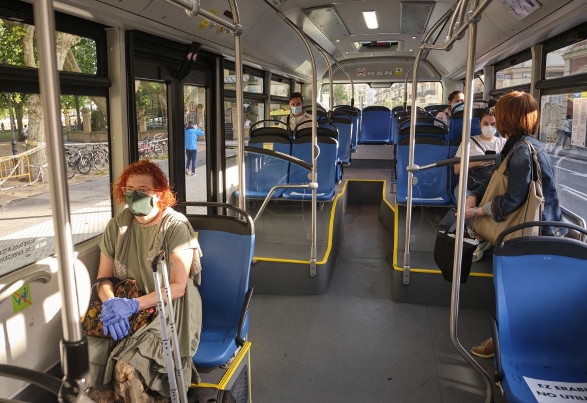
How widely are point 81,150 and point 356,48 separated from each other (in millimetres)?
7760

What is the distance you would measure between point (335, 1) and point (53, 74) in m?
5.02

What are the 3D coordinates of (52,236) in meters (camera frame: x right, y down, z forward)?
(-1.43, 0.21, 2.88)

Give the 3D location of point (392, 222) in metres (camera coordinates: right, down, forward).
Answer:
(1.27, 0.27, 6.22)

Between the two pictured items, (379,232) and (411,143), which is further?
(379,232)

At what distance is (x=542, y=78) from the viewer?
5.10 meters

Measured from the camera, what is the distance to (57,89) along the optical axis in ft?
3.58

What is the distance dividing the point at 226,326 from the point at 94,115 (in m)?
1.71

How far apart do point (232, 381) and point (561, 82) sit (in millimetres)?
3918

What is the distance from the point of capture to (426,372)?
3.25 metres

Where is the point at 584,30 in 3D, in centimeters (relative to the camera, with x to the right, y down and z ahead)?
(245, -144, 409)

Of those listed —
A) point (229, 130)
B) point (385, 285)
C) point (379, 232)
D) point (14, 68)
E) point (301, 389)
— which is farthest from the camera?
point (379, 232)

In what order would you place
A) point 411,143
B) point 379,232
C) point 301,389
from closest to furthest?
1. point 301,389
2. point 411,143
3. point 379,232

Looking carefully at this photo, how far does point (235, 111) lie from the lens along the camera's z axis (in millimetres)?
5883

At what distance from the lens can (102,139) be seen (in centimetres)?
341

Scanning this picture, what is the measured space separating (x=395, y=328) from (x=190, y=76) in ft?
9.79

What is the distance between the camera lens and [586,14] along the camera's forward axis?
378 cm

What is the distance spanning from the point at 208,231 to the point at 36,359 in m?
1.15

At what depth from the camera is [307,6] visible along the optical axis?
18.8ft

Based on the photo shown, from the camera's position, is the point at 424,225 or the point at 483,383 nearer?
the point at 483,383

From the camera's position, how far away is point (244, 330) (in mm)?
2729

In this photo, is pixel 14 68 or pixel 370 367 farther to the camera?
pixel 370 367

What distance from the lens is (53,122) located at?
1080mm
